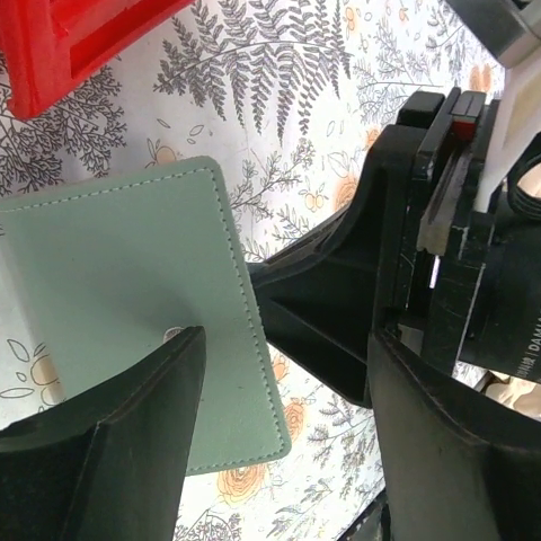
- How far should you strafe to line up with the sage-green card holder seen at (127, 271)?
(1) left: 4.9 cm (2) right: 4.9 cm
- (1)
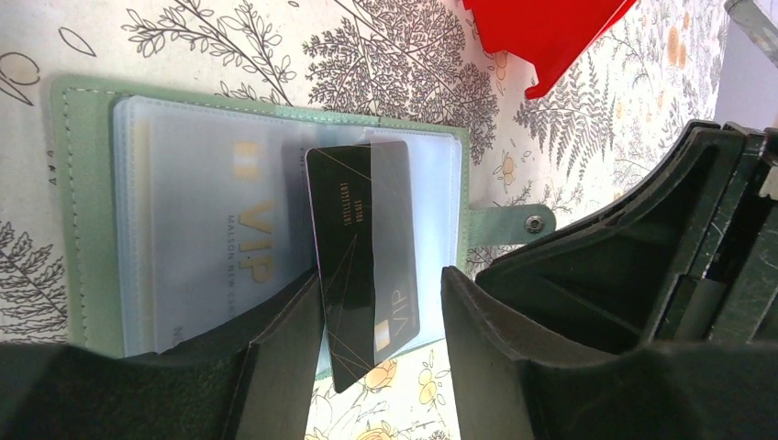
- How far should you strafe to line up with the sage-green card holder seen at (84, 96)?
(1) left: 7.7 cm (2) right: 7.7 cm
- (1)
